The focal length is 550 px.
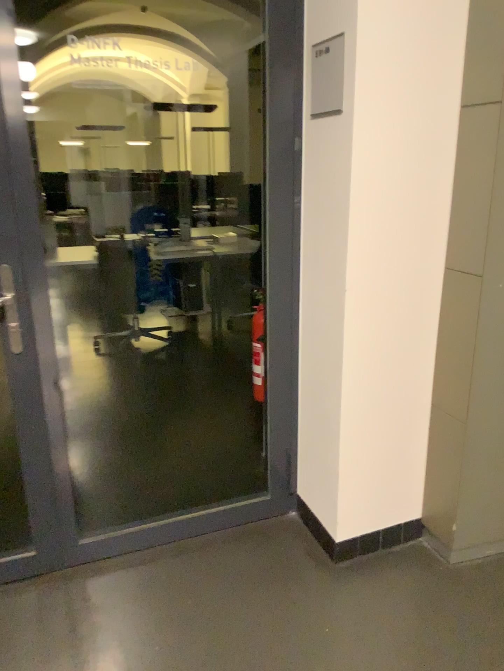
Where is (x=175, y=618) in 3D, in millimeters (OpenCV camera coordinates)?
(-246, 953, 1817)

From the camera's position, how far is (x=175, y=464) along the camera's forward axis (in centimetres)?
276

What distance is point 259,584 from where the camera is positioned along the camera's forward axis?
1959 mm

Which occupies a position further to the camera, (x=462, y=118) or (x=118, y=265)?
(x=118, y=265)

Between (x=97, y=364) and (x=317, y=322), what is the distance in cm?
253

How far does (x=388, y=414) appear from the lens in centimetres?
200

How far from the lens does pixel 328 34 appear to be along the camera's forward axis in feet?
5.59

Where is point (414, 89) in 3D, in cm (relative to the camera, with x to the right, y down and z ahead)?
(50, -73, 169)

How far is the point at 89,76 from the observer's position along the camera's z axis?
1699 millimetres

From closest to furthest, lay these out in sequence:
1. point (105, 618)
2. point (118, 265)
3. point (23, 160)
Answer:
point (23, 160), point (105, 618), point (118, 265)

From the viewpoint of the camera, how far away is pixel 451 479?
6.49 ft

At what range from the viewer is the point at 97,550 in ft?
6.84

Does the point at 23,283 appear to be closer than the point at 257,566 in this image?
Yes

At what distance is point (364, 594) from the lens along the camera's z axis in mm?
1906

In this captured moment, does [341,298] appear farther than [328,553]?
No

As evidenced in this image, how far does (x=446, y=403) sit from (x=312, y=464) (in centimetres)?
56

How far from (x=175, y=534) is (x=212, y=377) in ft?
5.60

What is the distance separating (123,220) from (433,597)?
3.94 meters

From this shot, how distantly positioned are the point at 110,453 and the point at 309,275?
1527 mm

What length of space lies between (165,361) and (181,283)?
98 cm

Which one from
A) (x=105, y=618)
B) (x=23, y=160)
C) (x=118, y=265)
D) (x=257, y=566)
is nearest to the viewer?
(x=23, y=160)

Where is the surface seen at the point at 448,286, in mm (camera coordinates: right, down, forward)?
(662, -142, 1856)

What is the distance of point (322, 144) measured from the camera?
5.92ft
